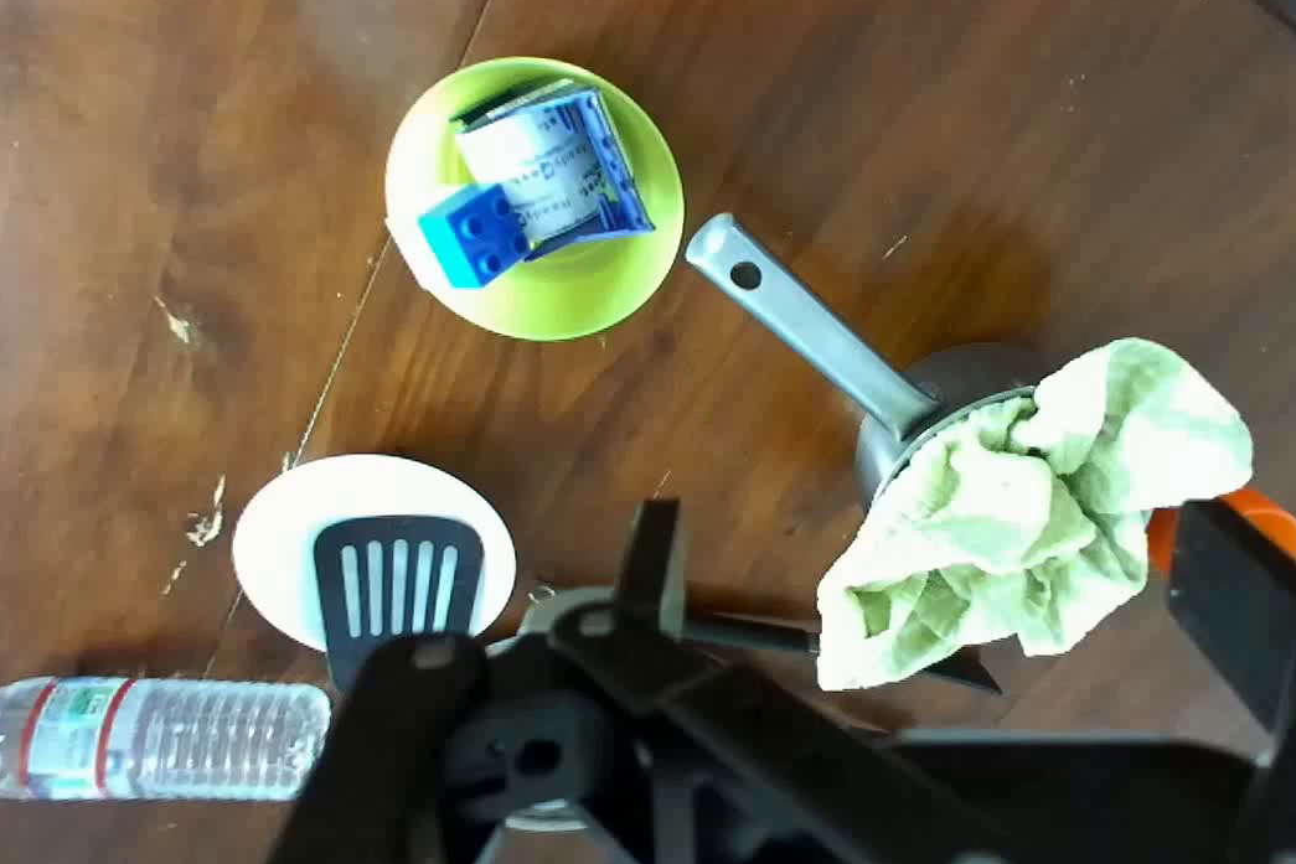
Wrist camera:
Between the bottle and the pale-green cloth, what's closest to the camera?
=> The pale-green cloth
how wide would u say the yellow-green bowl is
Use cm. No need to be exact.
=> 12cm
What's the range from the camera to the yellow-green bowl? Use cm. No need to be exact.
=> 41cm
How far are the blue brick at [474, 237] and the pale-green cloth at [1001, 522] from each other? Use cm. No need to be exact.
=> 26cm
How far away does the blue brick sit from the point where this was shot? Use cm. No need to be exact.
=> 36cm
